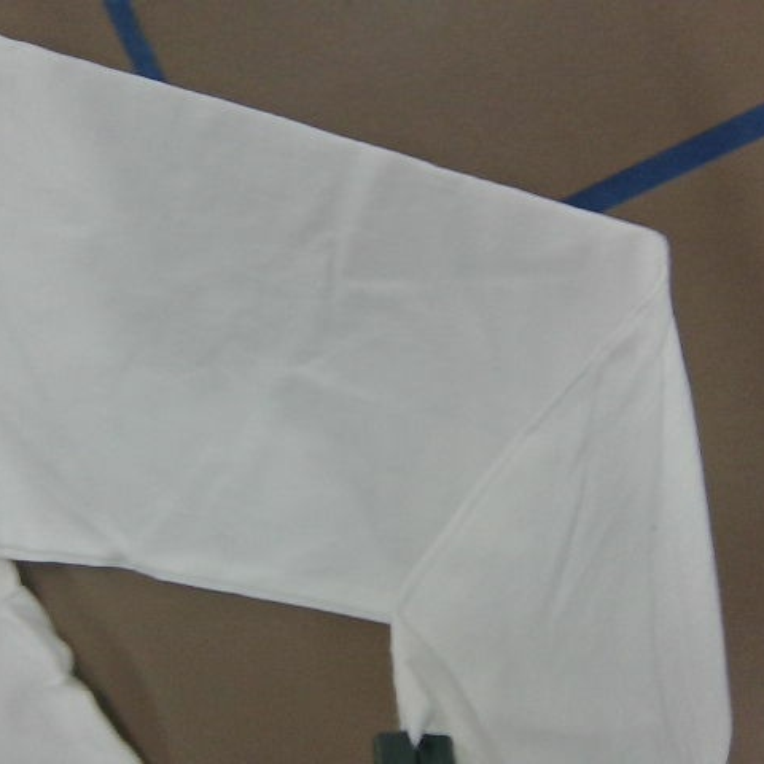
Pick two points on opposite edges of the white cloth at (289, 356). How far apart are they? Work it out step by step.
True size ≈ 18.0 cm
Edges: (219, 588), (355, 142)
Size in pixels = sqrt((355 - 219)^2 + (588 - 142)^2) = 466 px
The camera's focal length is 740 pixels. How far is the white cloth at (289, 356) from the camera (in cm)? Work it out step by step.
Distance = focal length * true size / size in pixels = 740 * 18.0 / 466 = 28.6 cm
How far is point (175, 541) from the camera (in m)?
0.298
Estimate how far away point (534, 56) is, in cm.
25.3
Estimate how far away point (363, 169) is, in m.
0.260
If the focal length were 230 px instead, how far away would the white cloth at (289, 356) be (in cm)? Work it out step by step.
Distance = focal length * true size / size in pixels = 230 * 18.0 / 466 = 8.9 cm
